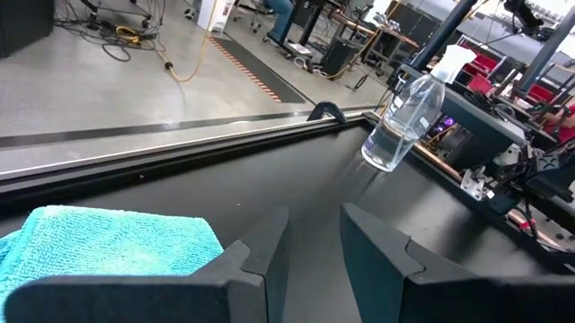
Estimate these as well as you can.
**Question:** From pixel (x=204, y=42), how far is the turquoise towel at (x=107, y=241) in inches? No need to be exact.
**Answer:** 138in

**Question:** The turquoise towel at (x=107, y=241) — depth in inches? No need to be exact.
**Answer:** 7in

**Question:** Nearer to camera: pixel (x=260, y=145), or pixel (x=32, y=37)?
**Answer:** Pixel (x=260, y=145)

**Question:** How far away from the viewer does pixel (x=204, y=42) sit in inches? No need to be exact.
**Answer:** 129in

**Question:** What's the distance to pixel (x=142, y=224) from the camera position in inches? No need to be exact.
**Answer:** 8in

